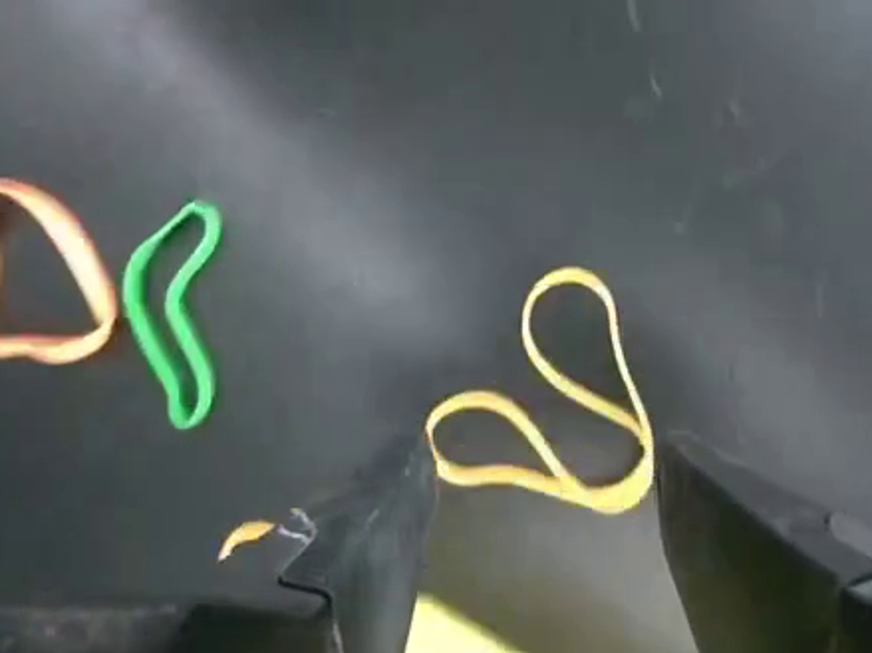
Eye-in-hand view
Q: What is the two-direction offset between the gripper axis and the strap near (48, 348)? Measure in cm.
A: left by 16.5 centimetres and down by 2.1 centimetres
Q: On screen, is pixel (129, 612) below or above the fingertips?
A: below
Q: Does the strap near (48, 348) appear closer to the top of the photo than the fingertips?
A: yes
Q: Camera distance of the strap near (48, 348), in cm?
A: 22.2 centimetres
